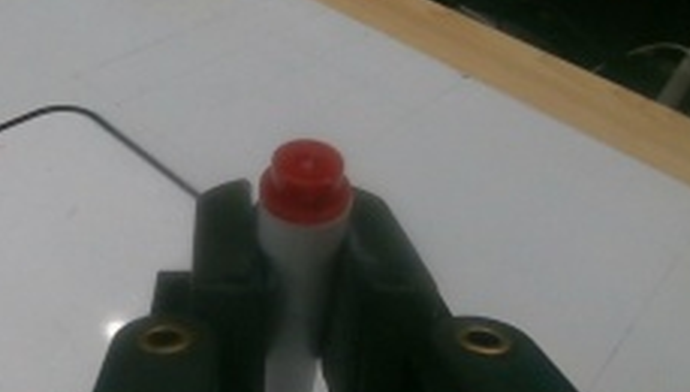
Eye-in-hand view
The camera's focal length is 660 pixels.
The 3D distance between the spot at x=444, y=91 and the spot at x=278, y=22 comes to 0.097 m.
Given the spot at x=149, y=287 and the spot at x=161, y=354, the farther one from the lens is the spot at x=149, y=287.
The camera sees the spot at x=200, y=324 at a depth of 0.072 m.
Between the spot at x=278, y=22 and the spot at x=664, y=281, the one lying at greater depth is the spot at x=278, y=22.
